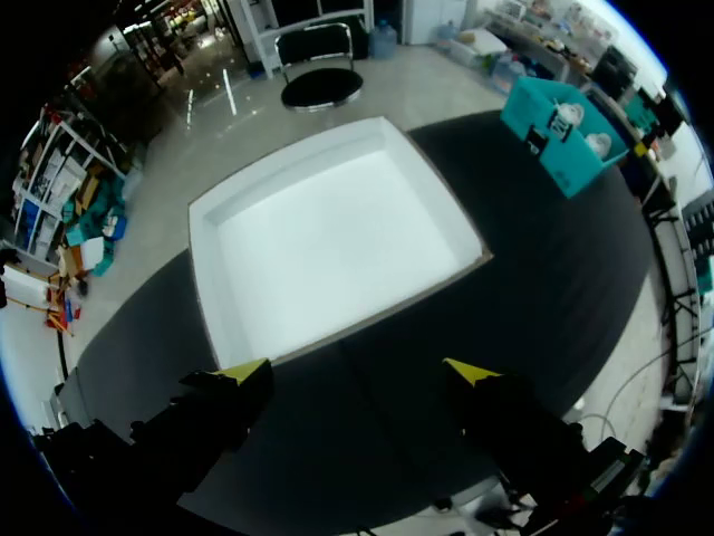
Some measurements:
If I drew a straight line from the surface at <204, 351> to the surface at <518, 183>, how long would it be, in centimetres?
That's roughly 71.5 cm.
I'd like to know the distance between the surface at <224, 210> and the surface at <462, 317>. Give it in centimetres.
The distance is about 46.0 cm.
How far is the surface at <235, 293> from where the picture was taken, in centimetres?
Approximately 37.7 cm.
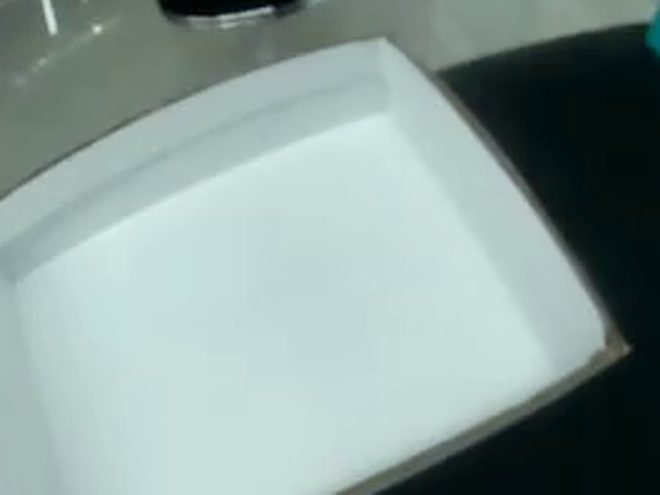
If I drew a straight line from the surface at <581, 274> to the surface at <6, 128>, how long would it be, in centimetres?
That's roughly 109.3 cm.
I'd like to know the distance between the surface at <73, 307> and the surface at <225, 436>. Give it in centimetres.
The distance is about 17.7 cm.
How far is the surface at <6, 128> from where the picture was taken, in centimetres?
Approximately 94.9 cm.
